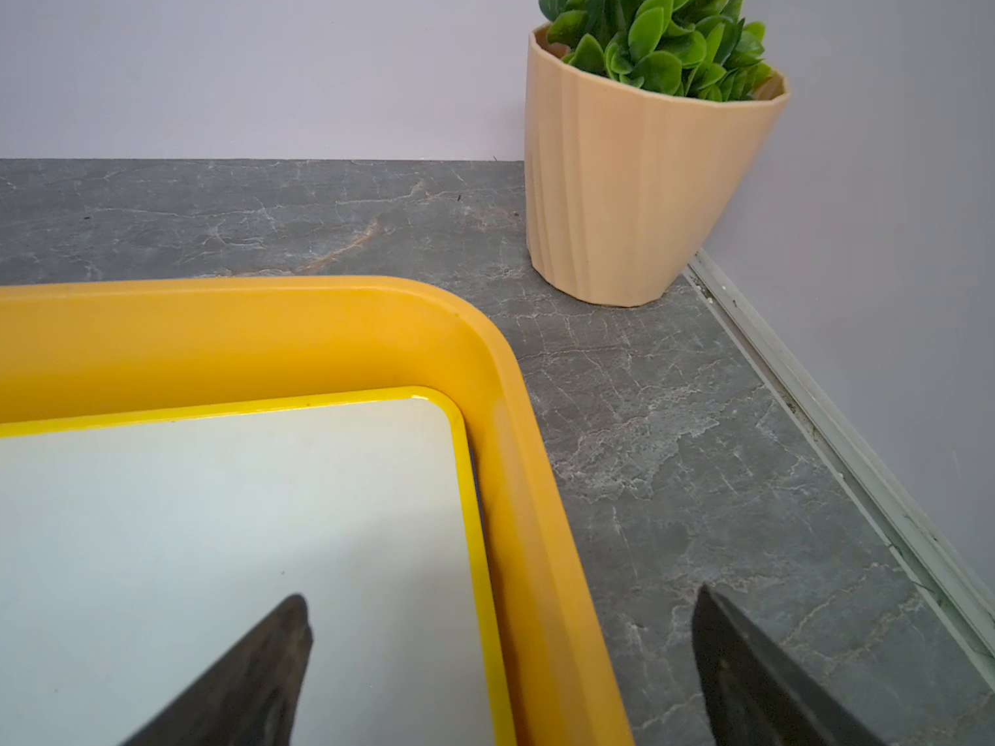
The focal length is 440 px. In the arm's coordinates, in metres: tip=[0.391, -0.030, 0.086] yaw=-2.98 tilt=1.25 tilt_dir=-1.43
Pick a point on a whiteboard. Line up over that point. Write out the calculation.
Whiteboard: at (141, 571)
Going straight down, the gripper lands at: (485, 706)
Error right in the image ≈ -0.107 m
Error up in the image ≈ 0.022 m
Image right, in the arm's axes = (cos(yaw), sin(yaw)) = (cos(-2.98), sin(-2.98)) = (-0.987, -0.161)
Image up, in the arm's axes = (-sin(yaw), cos(yaw)) = (0.161, -0.987)
Move = error right · image right + error up · image up = -0.107 · (-0.987, -0.161) + 0.022 · (0.161, -0.987) = (0.109, -0.004) m
Goal = tip + move = (0.391, -0.030) + (0.109, -0.004) = (0.500, -0.034) m
Length of the move = √(0.109² + (-0.004)²) = 0.109 m
Lined up to begin with (within 0.02 m)? 0.109 ≥ 0.02, so no
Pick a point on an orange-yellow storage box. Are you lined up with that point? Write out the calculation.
Orange-yellow storage box: at (210, 333)
Going straight down, the gripper lands at: (485, 706)
Error right in the image ≈ -0.110 m
Error up in the image ≈ 0.095 m
Image right, in the arm's axes = (cos(yaw), sin(yaw)) = (cos(-2.98), sin(-2.98)) = (-0.987, -0.161)
Image up, in the arm's axes = (-sin(yaw), cos(yaw)) = (0.161, -0.987)
Move = error right · image right + error up · image up = -0.110 · (-0.987, -0.161) + 0.095 · (0.161, -0.987) = (0.124, -0.076) m
Goal = tip + move = (0.391, -0.030) + (0.124, -0.076) = (0.515, -0.106) m
Length of the move = √(0.124² + (-0.076)²) = 0.145 m
Lined up (within 0.02 m)? 0.145 ≥ 0.02, so no
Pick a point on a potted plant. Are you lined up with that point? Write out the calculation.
Potted plant: at (642, 162)
Going straight down, the gripper lands at: (485, 706)
Error right in the image ≈ 0.065 m
Error up in the image ≈ 0.187 m
Image right, in the arm's axes = (cos(yaw), sin(yaw)) = (cos(-2.98), sin(-2.98)) = (-0.987, -0.161)
Image up, in the arm's axes = (-sin(yaw), cos(yaw)) = (0.161, -0.987)
Move = error right · image right + error up · image up = 0.065 · (-0.987, -0.161) + 0.187 · (0.161, -0.987) = (-0.034, -0.195) m
Goal = tip + move = (0.391, -0.030) + (-0.034, -0.195) = (0.357, -0.225) m
Length of the move = √((-0.034)² + (-0.195)²) = 0.198 m
Lined up (within 0.02 m)? 0.198 ≥ 0.02, so no
